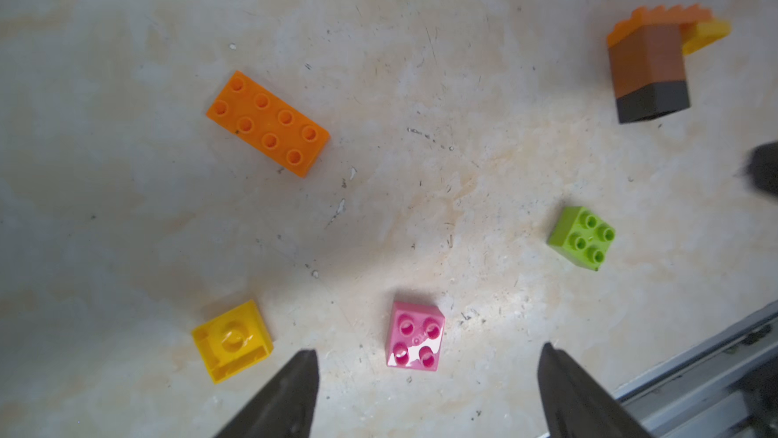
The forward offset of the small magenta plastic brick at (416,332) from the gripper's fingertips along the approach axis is 5.9 centimetres.
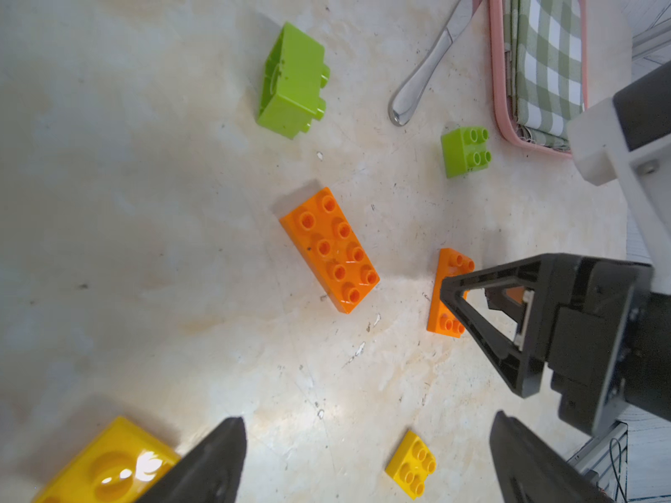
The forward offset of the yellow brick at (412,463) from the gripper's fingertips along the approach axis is 5.8 centimetres.
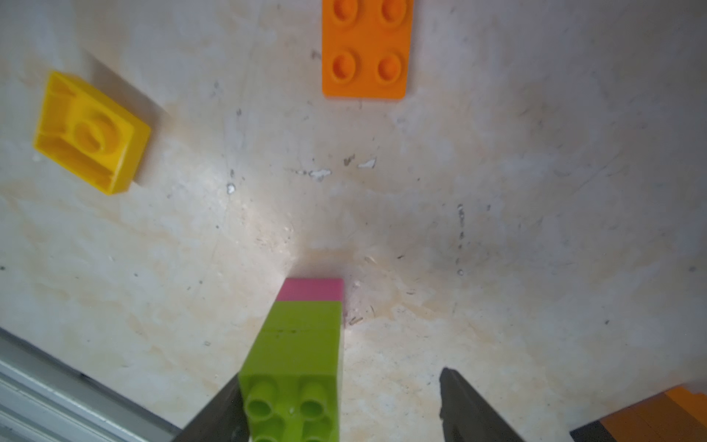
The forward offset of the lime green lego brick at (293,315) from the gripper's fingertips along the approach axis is 1.5 centimetres.
